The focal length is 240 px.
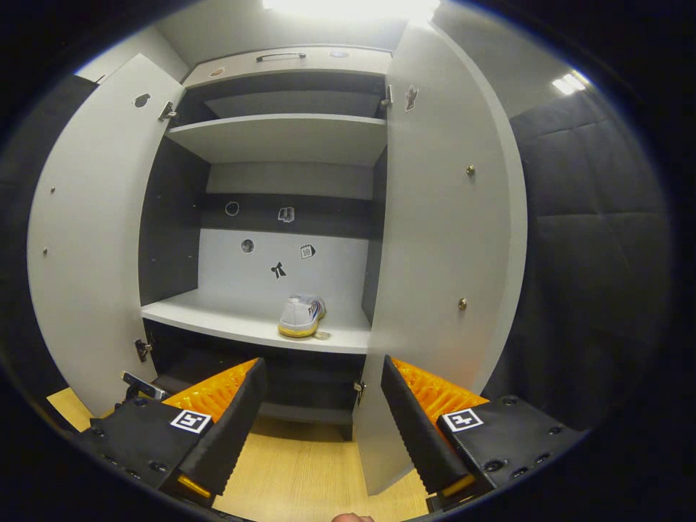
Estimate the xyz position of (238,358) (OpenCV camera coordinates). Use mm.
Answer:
(-287, 296, 518)

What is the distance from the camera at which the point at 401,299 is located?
249 mm

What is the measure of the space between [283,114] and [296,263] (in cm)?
42.2

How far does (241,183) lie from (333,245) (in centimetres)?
33.6

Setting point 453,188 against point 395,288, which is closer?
point 453,188

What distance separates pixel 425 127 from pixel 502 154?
0.13m

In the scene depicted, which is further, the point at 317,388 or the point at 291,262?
the point at 291,262

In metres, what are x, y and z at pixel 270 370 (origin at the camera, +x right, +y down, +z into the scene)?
(-0.185, 0.308, 0.491)

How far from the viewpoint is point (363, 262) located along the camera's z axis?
2.076ft

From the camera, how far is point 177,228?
1.520 ft

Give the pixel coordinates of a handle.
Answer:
[280, 56]

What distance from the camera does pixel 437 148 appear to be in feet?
0.56

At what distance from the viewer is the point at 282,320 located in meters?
0.38

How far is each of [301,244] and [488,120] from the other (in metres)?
0.56

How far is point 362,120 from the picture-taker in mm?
372

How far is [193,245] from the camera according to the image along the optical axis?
0.55 meters

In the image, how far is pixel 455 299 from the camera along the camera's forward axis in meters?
0.14

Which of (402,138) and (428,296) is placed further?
(402,138)
